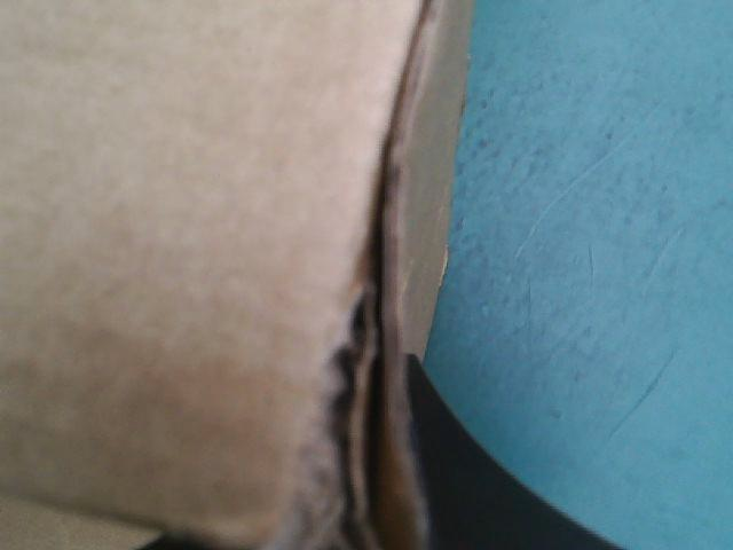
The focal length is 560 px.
distance camera the spot at pixel (425, 345)
Measure in centimetres. A rough figure will do. Reply in plain English.

The spot at pixel (425, 345) lies at roughly 23 cm from the camera.

distance camera the spot at pixel (657, 482)
Measure in centimetres. A rough figure will do. Reply in plain English.

The spot at pixel (657, 482) lies at roughly 22 cm from the camera.

distance camera the spot at pixel (590, 439)
Measure in centimetres. A rough figure will do. Reply in plain English.

The spot at pixel (590, 439) lies at roughly 22 cm from the camera.

distance camera the spot at pixel (652, 403)
Measure in centimetres. A rough figure will do. Reply in plain English.

The spot at pixel (652, 403) lies at roughly 22 cm from the camera.

distance camera the spot at pixel (726, 25)
Measure in centimetres. A rough figure will do. Reply in plain English.

The spot at pixel (726, 25) lies at roughly 25 cm from the camera.

distance camera the spot at pixel (724, 455)
Measure in centimetres. A rough figure will do. Reply in plain English.

The spot at pixel (724, 455) lies at roughly 21 cm from the camera.

Distance of the spot at pixel (454, 470) from camera < 3.6 cm? (yes/no)

no

